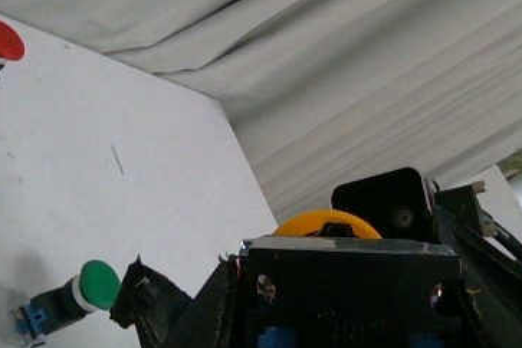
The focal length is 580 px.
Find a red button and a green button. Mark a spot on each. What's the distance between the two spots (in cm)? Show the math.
Red button: pixel (0, 38), depth ≈ 45.0 cm
Green button: pixel (99, 285), depth ≈ 41.0 cm
Offset across the image ≈ 20.6 cm
Depth offset = 45.0 − 41.0 = 4.0 cm
Distance = √(offset across the image² + depth offset²) = √(20.6² + 4.0²) = 21.0 cm
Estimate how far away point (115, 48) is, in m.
0.719
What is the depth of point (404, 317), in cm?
8.5
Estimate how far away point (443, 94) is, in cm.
119.5
